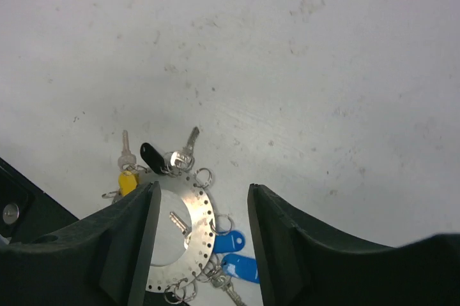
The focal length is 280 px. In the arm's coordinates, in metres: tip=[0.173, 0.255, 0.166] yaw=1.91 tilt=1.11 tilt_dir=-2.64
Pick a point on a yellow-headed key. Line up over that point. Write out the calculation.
Yellow-headed key: pixel (128, 178)
Spot straight below the gripper: (249, 199)
Error right in the picture ≈ -0.143 m
Error up in the picture ≈ 0.026 m
Picture right, in the arm's axes = (cos(yaw), sin(yaw)) = (cos(1.91), sin(1.91)) = (-0.333, 0.943)
Picture up, in the arm's axes = (-sin(yaw), cos(yaw)) = (-0.943, -0.333)
Move = error right · picture right + error up · picture up = -0.143 · (-0.333, 0.943) + 0.026 · (-0.943, -0.333) = (0.023, -0.144) m
New position = tip + move = (0.173, 0.255) + (0.023, -0.144) = (0.196, 0.111) m
Length of the move = √(0.023² + (-0.144)²) = 0.146 m
Lined up before moving (within 0.02 m)? 0.146 ≥ 0.02, so no
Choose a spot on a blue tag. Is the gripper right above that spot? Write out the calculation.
Blue tag: pixel (239, 266)
Spot straight below the gripper: (249, 199)
Error right in the picture ≈ -0.013 m
Error up in the picture ≈ -0.067 m
Picture right, in the arm's axes = (cos(yaw), sin(yaw)) = (cos(1.91), sin(1.91)) = (-0.333, 0.943)
Picture up, in the arm's axes = (-sin(yaw), cos(yaw)) = (-0.943, -0.333)
Move = error right · picture right + error up · picture up = -0.013 · (-0.333, 0.943) + (-0.067) · (-0.943, -0.333) = (0.068, 0.010) m
New position = tip + move = (0.173, 0.255) + (0.068, 0.010) = (0.241, 0.265) m
Length of the move = √(0.068² + 0.010²) = 0.069 m
Lined up (within 0.02 m)? 0.069 ≥ 0.02, so no
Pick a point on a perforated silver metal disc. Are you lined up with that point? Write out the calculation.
Perforated silver metal disc: pixel (165, 275)
Spot straight below the gripper: (249, 199)
Error right in the picture ≈ -0.096 m
Error up in the picture ≈ -0.082 m
Picture right, in the arm's axes = (cos(yaw), sin(yaw)) = (cos(1.91), sin(1.91)) = (-0.333, 0.943)
Picture up, in the arm's axes = (-sin(yaw), cos(yaw)) = (-0.943, -0.333)
Move = error right · picture right + error up · picture up = -0.096 · (-0.333, 0.943) + (-0.082) · (-0.943, -0.333) = (0.109, -0.063) m
New position = tip + move = (0.173, 0.255) + (0.109, -0.063) = (0.282, 0.192) m
Length of the move = √(0.109² + (-0.063)²) = 0.126 m
Lined up (within 0.02 m)? 0.126 ≥ 0.02, so no
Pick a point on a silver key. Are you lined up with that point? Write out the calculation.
Silver key: pixel (128, 159)
Spot straight below the gripper: (249, 199)
Error right in the picture ≈ -0.149 m
Error up in the picture ≈ 0.052 m
Picture right, in the arm's axes = (cos(yaw), sin(yaw)) = (cos(1.91), sin(1.91)) = (-0.333, 0.943)
Picture up, in the arm's axes = (-sin(yaw), cos(yaw)) = (-0.943, -0.333)
Move = error right · picture right + error up · picture up = -0.149 · (-0.333, 0.943) + 0.052 · (-0.943, -0.333) = (0.001, -0.158) m
New position = tip + move = (0.173, 0.255) + (0.001, -0.158) = (0.174, 0.097) m
Length of the move = √(0.001² + (-0.158)²) = 0.158 m
Lined up (within 0.02 m)? 0.158 ≥ 0.02, so no
